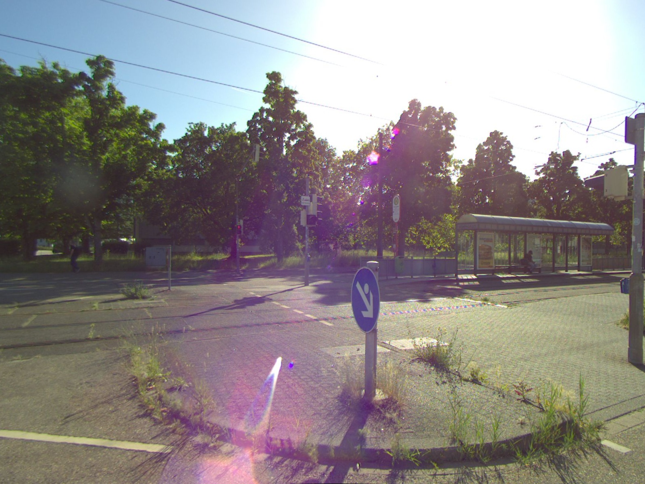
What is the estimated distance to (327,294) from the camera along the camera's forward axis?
11.8 metres

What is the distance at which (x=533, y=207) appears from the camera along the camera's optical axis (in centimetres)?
4400

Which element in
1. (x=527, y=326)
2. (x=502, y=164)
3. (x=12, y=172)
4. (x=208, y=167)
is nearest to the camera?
(x=527, y=326)

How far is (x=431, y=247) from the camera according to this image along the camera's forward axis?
4913 centimetres

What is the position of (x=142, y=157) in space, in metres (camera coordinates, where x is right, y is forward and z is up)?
(-10.47, 23.71, 4.76)

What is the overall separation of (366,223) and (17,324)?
101 feet

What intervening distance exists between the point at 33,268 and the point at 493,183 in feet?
121

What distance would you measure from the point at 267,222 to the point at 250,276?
18.1 m

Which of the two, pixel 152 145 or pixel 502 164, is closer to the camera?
pixel 152 145

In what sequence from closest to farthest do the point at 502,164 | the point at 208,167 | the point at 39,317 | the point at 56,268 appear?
the point at 39,317 → the point at 56,268 → the point at 208,167 → the point at 502,164

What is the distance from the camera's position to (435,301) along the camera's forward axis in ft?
34.0

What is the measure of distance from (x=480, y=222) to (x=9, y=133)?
82.2 feet

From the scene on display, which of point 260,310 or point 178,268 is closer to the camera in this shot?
point 260,310

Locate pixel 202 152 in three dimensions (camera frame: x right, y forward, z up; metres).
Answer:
(-9.37, 31.66, 6.77)

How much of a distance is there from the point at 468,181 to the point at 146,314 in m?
36.7

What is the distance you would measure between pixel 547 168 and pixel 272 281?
45785 millimetres

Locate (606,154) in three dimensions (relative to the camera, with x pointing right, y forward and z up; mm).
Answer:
(38647, 52400, 11467)

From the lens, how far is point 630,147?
5285mm

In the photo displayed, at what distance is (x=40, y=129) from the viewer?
848 inches

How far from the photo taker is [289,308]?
8929 mm

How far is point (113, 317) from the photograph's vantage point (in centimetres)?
796

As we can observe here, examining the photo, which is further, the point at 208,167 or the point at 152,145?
the point at 208,167

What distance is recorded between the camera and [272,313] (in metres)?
8.32
